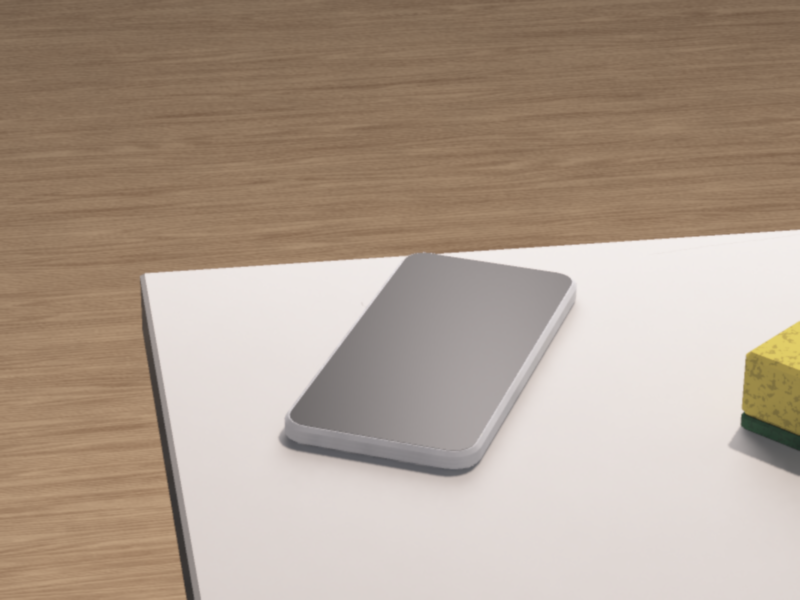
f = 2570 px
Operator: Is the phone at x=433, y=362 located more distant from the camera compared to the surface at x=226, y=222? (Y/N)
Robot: N
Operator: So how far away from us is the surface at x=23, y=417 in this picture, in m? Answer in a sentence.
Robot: In camera coordinates, the surface at x=23, y=417 has a depth of 2.21 meters.
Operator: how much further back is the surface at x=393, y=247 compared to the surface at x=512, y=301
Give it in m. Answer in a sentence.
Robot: The camera's distance to the surface at x=393, y=247 is greater than its distance to the surface at x=512, y=301 by 1.47 meters.
